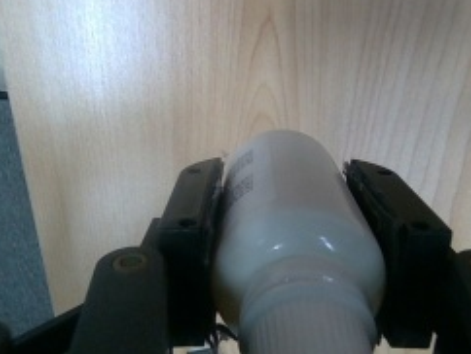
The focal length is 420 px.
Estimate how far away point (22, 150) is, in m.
0.219
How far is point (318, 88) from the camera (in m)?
0.211
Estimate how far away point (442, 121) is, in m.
0.221
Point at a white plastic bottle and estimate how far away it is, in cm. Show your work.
Pixel: (298, 259)
Opposite edges: (213, 270), (384, 270)
Size in pixels = 384 - 213 = 171 px
True size ≈ 3.1 cm
Distance = focal length * true size / size in pixels = 420 * 3.1 / 171 = 7.6 cm
